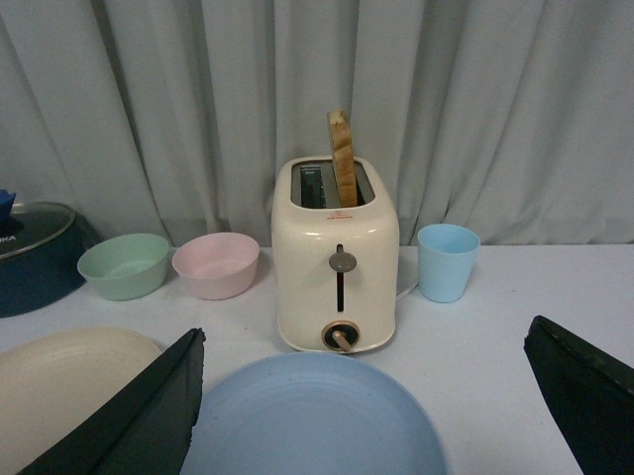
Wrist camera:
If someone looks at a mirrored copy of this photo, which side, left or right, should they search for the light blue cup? left
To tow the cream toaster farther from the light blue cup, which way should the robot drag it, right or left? left
